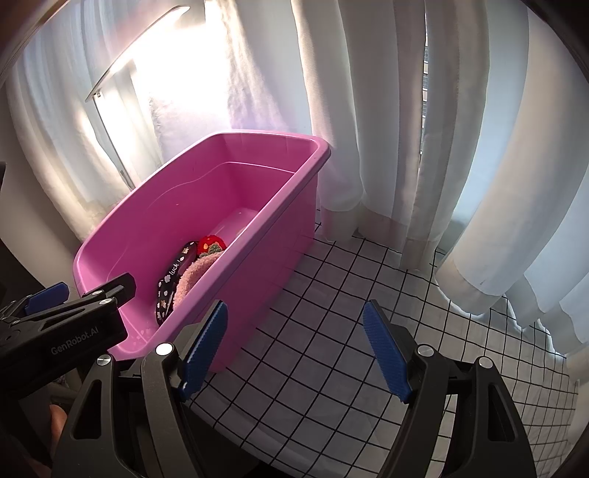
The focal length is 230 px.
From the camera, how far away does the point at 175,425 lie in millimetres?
39

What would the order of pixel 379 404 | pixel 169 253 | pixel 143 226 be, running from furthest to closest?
pixel 169 253 → pixel 143 226 → pixel 379 404

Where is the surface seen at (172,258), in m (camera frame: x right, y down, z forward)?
(-0.231, 0.016, 0.381)

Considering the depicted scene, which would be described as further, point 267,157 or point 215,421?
point 267,157

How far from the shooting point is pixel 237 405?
0.839 ft

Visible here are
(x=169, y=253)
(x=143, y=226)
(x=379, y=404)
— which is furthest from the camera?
(x=169, y=253)

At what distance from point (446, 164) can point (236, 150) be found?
34.1 cm

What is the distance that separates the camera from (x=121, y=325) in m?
0.09

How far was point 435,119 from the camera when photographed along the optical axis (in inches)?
7.10

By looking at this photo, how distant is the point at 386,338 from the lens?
83 millimetres

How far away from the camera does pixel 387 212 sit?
1.106ft

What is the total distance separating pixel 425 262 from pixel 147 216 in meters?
0.47

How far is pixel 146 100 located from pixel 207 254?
1.180 ft

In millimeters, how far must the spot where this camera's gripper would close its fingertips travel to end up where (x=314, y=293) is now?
231

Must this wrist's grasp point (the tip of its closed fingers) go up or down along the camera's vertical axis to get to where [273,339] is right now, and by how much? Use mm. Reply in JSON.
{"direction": "down", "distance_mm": 95}

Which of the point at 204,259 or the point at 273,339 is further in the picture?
the point at 204,259

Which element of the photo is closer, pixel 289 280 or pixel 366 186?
pixel 366 186

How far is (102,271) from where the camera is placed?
248 millimetres

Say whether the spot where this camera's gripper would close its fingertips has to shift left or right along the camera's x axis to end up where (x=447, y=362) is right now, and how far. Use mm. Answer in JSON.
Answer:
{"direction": "right", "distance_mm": 54}

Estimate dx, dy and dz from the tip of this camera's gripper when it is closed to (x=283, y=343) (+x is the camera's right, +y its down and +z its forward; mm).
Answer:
(-19, 100, 181)

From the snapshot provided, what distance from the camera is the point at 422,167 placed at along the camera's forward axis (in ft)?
0.76

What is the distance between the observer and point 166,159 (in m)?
0.43

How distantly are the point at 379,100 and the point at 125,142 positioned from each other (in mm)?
644

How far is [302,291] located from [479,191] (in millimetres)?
309

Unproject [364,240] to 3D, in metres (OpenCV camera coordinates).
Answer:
(0.127, -0.019, 0.408)

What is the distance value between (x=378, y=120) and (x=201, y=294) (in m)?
0.27

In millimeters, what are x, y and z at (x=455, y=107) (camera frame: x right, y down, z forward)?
(167, -149, 157)
